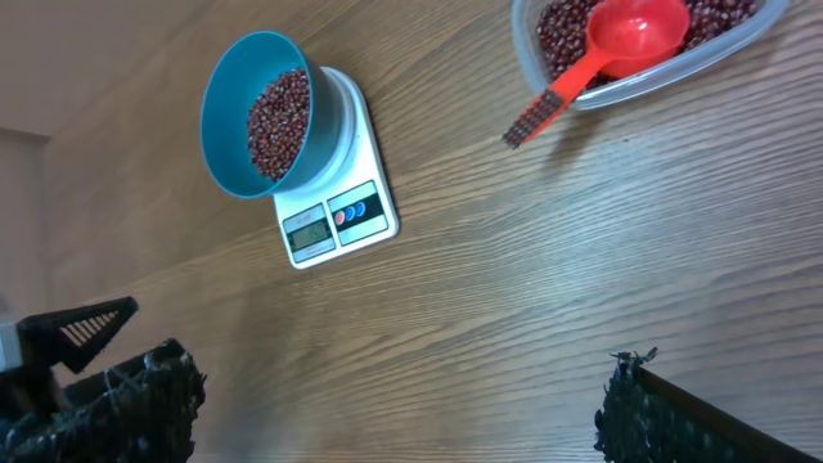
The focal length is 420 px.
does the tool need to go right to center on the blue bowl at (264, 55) No.
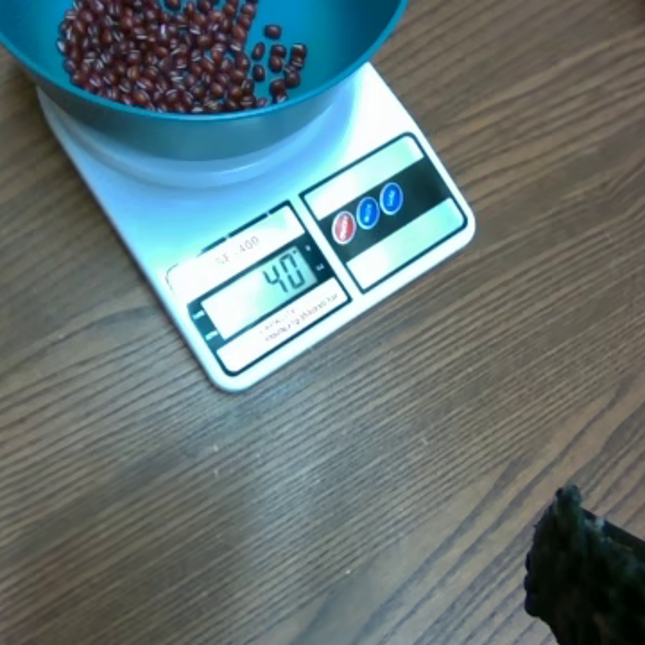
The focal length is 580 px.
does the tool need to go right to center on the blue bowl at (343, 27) Yes.
